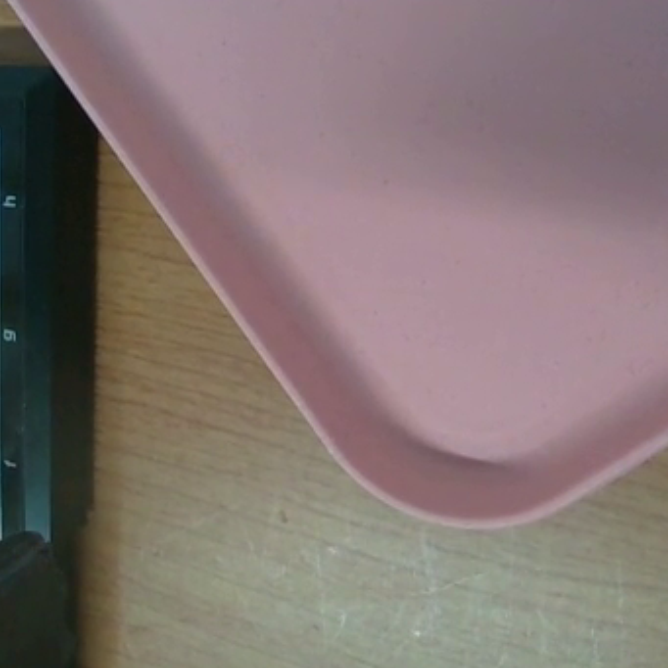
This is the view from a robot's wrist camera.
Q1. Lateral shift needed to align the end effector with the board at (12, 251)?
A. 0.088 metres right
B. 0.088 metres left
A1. B. 0.088 metres left

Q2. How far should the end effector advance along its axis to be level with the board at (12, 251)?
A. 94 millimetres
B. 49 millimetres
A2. A. 94 millimetres

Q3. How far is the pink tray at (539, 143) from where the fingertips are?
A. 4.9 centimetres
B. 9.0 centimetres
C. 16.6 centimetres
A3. B. 9.0 centimetres

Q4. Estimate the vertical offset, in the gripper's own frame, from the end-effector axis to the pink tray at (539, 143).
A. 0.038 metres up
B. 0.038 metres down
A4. A. 0.038 metres up

